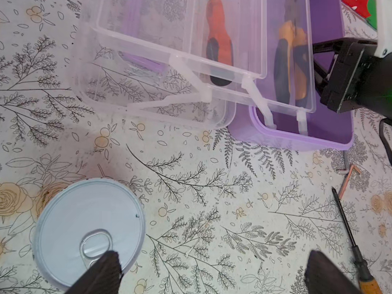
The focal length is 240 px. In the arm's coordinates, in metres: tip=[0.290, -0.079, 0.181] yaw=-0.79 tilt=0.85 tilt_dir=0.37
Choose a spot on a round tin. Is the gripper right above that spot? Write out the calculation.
Round tin: at (89, 228)
Spot straight below the gripper: (142, 229)
Gap right in the picture ≈ -0.047 m
Gap up in the picture ≈ 0.008 m
Picture right, in the arm's axes = (cos(yaw), sin(yaw)) = (cos(-0.79), sin(-0.79)) = (0.704, -0.710)
Picture up, in the arm's axes = (-sin(yaw), cos(yaw)) = (0.710, 0.704)
Move = gap right × picture right + gap up × picture up = -0.047 × (0.704, -0.710) + 0.008 × (0.710, 0.704) = (-0.027, 0.039) m
New position = tip + move = (0.290, -0.079) + (-0.027, 0.039) = (0.263, -0.040) m
Length of the move = √((-0.027)² + 0.039²) = 0.047 m
Lined up (within 0.02 m)? 0.047 ≥ 0.02, so no
